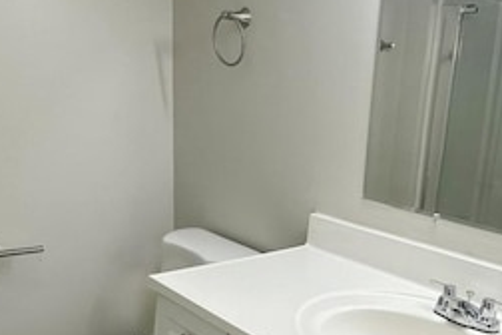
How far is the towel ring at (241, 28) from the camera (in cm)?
193.2
